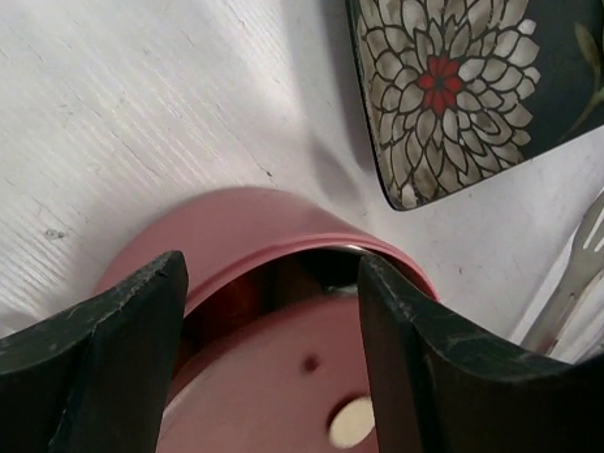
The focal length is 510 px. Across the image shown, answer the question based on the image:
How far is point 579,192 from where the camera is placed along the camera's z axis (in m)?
0.35

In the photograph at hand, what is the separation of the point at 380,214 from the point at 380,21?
0.10 m

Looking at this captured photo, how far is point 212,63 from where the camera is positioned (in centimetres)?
20.0

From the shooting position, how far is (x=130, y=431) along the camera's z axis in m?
0.10

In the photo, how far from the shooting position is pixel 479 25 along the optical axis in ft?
0.82

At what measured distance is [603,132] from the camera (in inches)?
13.44

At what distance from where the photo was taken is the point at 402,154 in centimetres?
24.0

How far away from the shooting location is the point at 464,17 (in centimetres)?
24.3

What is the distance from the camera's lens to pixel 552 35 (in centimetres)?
27.6

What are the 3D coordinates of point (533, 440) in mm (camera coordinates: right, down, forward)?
(22, 20, 50)

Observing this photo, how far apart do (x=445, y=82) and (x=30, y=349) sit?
224 mm

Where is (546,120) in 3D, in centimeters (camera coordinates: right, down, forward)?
(13.5, -5.9, 28.4)

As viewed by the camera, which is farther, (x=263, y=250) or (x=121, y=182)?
(x=121, y=182)

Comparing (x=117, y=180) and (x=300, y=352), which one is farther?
(x=117, y=180)

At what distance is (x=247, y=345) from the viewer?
0.16 metres

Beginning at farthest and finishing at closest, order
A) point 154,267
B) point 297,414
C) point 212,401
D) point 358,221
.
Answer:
point 358,221, point 297,414, point 212,401, point 154,267

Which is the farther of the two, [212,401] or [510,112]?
[510,112]

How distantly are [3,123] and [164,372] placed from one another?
0.11 metres

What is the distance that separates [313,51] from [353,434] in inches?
6.23

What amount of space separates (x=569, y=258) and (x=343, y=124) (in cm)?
21.5

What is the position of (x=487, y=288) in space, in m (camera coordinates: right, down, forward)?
(0.119, 0.039, 0.332)

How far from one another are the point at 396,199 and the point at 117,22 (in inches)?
5.36

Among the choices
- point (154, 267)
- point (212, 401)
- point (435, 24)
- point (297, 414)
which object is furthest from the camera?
point (435, 24)
